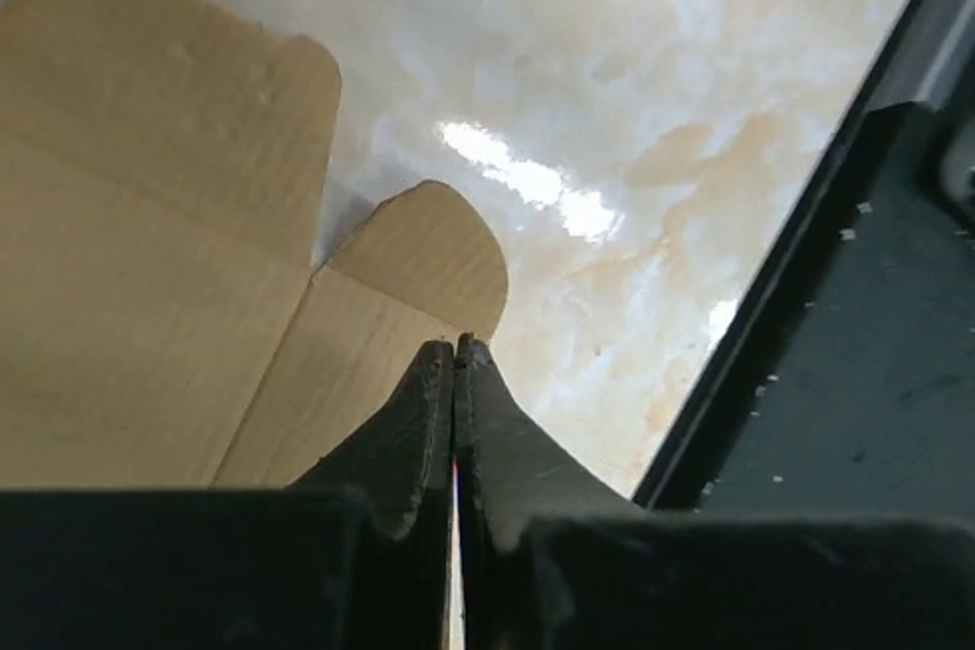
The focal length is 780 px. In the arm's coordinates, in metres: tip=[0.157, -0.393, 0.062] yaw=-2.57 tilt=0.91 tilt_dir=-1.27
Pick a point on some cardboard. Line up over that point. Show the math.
Cardboard: pixel (64, 290)
Where the gripper would land: (402, 339)
Offset right in the picture ≈ -0.075 m
Offset up in the picture ≈ 0.013 m
Picture right, in the arm's axes = (cos(yaw), sin(yaw)) = (cos(-2.57), sin(-2.57)) = (-0.841, -0.541)
Picture up, in the arm's axes = (-sin(yaw), cos(yaw)) = (0.541, -0.841)
Move = offset right × picture right + offset up × picture up = -0.075 × (-0.841, -0.541) + 0.013 × (0.541, -0.841) = (0.070, 0.030) m
Goal = tip + move = (0.157, -0.393) + (0.070, 0.030) = (0.227, -0.363) m
Distance to move = √(0.070² + 0.030²) = 0.076 m
Already lined up (within 0.02 m)? 0.076 ≥ 0.02, so no
